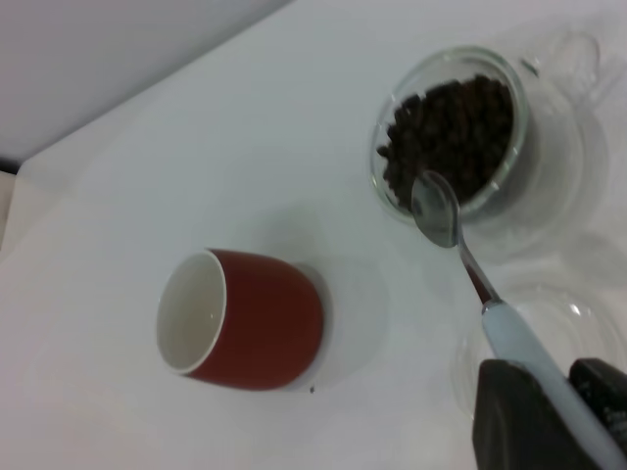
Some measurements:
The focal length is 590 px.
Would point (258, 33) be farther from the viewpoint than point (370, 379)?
Yes

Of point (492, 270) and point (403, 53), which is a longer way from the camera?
Point (403, 53)

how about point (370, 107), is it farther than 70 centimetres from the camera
No

